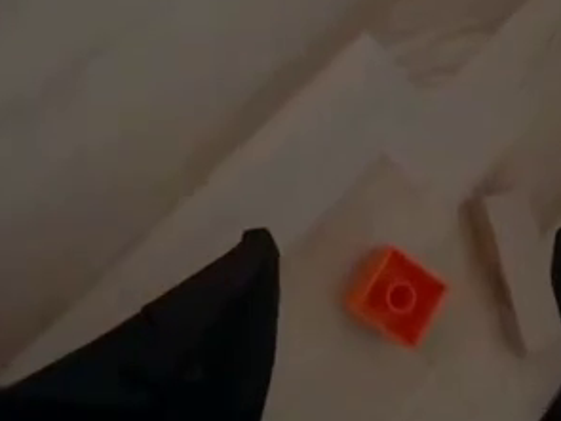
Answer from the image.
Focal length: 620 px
Q: is the small red-orange block @ (x=396, y=294) more than 0.08 m across
True or false?
A: False
Q: Left or right: in which direction does the small red-orange block @ (x=396, y=294) need to move to be horizontally centred, with the camera kept still?
A: left
